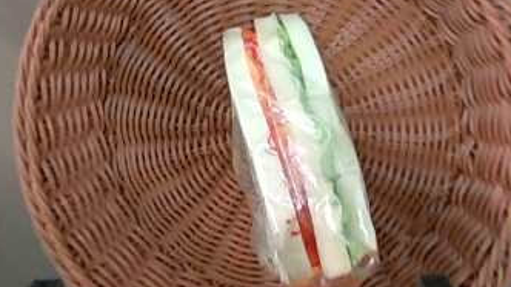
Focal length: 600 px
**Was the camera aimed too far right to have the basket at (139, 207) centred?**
yes

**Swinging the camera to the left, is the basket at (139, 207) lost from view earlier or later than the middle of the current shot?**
later

